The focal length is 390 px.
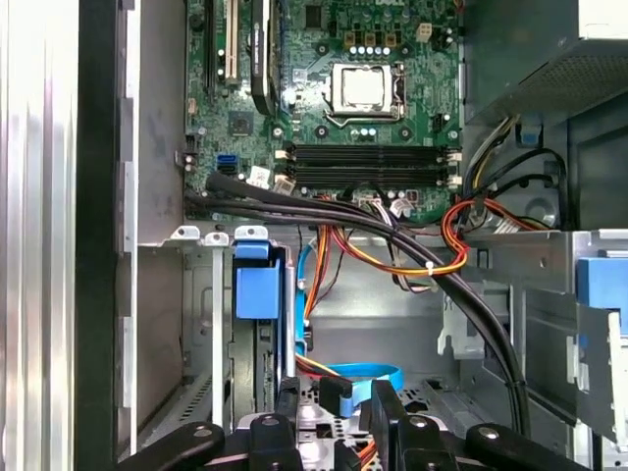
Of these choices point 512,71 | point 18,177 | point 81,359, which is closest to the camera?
point 81,359

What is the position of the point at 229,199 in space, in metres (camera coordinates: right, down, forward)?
(-0.062, -0.029, 0.280)

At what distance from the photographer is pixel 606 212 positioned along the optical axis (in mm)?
316

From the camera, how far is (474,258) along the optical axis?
1.046 feet

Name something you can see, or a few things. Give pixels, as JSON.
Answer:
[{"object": "flat blue cable", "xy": [365, 373]}]

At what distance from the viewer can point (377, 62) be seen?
0.345m

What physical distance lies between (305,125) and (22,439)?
1.261ft

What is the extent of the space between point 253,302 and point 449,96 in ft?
0.880

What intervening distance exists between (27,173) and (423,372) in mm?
408

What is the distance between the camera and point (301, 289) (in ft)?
0.931

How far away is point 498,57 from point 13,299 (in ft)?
1.520

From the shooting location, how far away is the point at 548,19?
0.769 feet

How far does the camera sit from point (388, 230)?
0.924 ft

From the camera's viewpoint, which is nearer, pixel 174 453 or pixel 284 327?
pixel 174 453

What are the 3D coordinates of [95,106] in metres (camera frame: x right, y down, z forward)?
(-0.105, -0.064, 0.184)

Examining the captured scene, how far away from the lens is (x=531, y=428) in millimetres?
236

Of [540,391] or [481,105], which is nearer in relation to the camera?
[540,391]

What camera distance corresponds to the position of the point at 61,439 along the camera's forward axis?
352 millimetres
